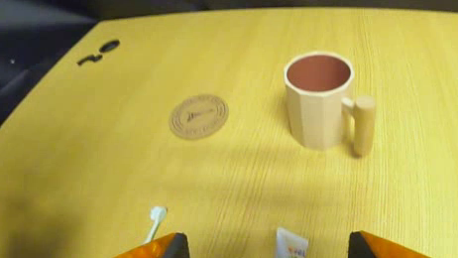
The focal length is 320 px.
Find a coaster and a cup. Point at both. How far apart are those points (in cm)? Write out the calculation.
Coaster: at (197, 118), depth ≈ 45.4 cm
Cup: at (316, 70), depth ≈ 37.1 cm
Gap across the image ≈ 17.1 cm
Depth gap = 45.4 - 37.1 = 8.3 cm
Total distance = √(gap across the image² + depth gap²) = √(17.1² + 8.3²) = 19.0 cm
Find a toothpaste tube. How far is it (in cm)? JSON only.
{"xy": [289, 254], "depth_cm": 27.9}
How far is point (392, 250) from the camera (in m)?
0.12
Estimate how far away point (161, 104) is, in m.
0.49
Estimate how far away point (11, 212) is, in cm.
35.0
